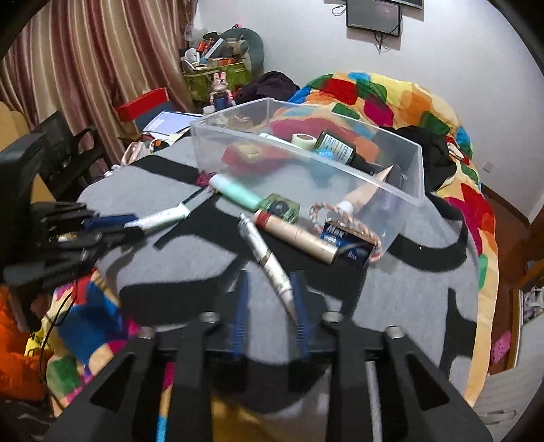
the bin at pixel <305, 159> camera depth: 16.6 centimeters
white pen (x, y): <261, 252>
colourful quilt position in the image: <390, 98>
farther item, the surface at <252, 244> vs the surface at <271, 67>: The surface at <271, 67>
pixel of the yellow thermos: Not in this picture
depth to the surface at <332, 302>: 14.9 centimeters
